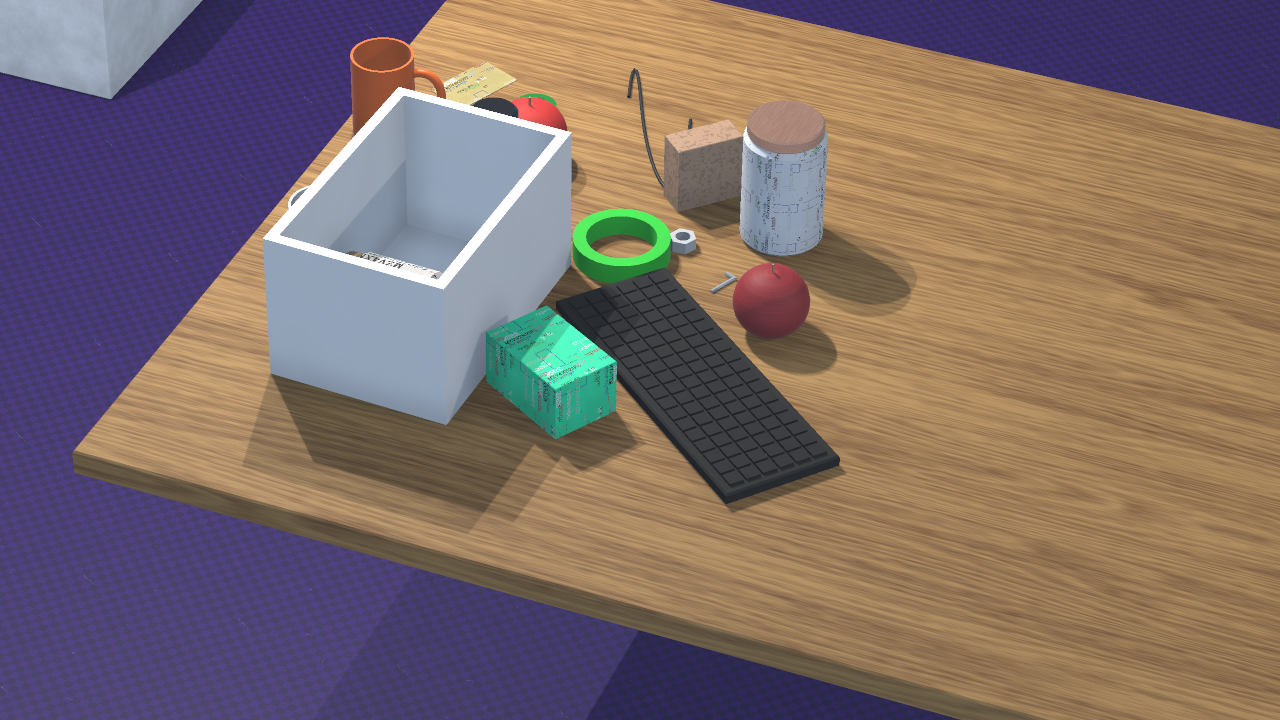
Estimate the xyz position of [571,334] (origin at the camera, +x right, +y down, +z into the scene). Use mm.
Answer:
(-69, -26, 3736)

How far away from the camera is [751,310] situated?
12.464 ft

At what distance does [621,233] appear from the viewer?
13.064 feet

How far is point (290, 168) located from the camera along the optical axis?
5336 millimetres

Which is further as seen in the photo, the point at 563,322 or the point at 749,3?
the point at 749,3

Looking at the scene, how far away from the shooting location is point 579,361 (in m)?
3.701

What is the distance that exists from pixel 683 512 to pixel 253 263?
60.5 cm

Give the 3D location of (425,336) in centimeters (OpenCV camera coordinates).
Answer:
(-21.2, -2.3, 366.2)

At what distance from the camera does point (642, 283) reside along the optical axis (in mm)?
3885

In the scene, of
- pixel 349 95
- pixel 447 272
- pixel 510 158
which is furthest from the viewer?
pixel 349 95

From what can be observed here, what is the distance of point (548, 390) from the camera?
3677mm

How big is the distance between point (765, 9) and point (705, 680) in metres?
1.521

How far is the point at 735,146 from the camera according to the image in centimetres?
399.7

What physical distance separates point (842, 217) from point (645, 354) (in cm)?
34.5

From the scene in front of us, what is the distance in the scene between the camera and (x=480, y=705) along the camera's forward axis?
4.452 meters

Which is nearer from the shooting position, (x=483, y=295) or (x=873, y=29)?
(x=483, y=295)

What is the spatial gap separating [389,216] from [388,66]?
0.255m
